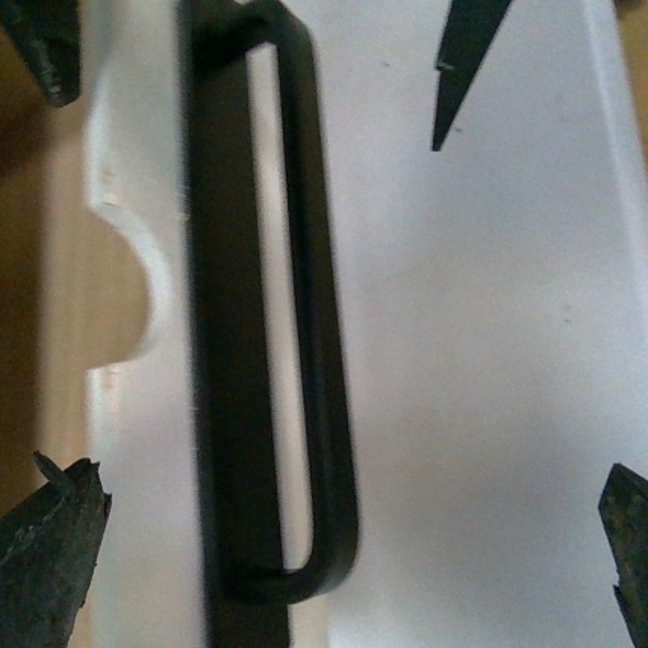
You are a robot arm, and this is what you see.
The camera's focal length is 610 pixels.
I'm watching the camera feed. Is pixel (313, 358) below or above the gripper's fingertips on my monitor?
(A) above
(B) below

A

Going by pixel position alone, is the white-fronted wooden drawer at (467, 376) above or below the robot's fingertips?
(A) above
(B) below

A

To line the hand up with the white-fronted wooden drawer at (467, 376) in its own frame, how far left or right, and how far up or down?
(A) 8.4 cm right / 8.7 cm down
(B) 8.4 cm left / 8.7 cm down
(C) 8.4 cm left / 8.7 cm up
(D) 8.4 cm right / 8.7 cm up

A

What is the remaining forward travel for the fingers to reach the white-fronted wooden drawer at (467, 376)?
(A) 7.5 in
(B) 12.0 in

A

